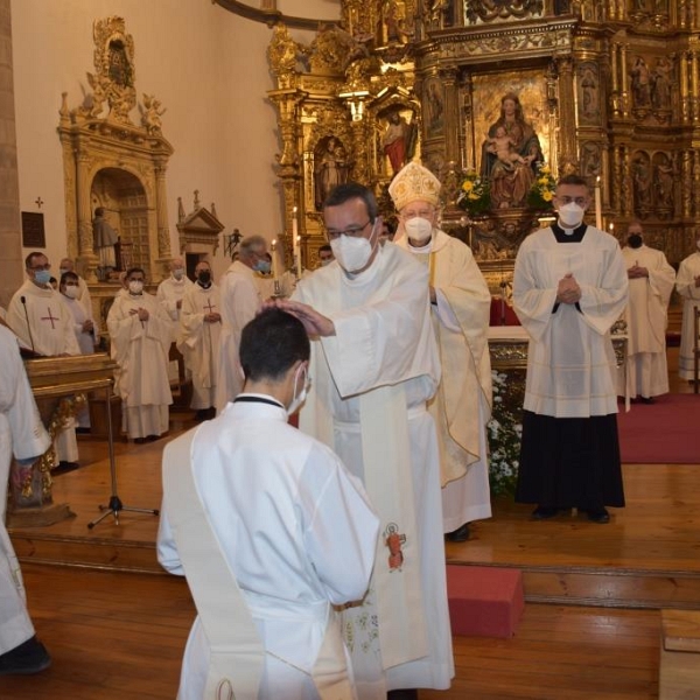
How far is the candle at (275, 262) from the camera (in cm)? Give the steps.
Edges: (273, 238), (277, 281)
Real span: about 27.4 cm
Apparent span = sqrt((277 - 273)^2 + (281 - 238)^2) = 43 px
Focal length: about 950 px
Distance = focal length * real span / apparent span = 950 * 27.4 / 43 = 605.3 cm
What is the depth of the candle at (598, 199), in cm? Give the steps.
Edges: (597, 175), (599, 229)
Real span: about 38.1 cm
Apparent span = sqrt((599 - 597)^2 + (229 - 175)^2) = 54 px
Distance = focal length * real span / apparent span = 950 * 38.1 / 54 = 670.3 cm
